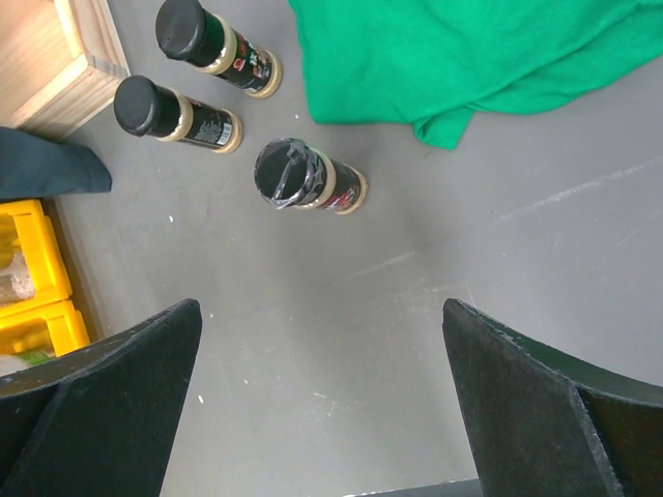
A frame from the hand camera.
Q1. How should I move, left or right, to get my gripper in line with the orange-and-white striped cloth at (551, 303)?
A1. not in the image

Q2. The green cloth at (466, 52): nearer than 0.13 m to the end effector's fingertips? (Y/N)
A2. N

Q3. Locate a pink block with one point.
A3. not in frame

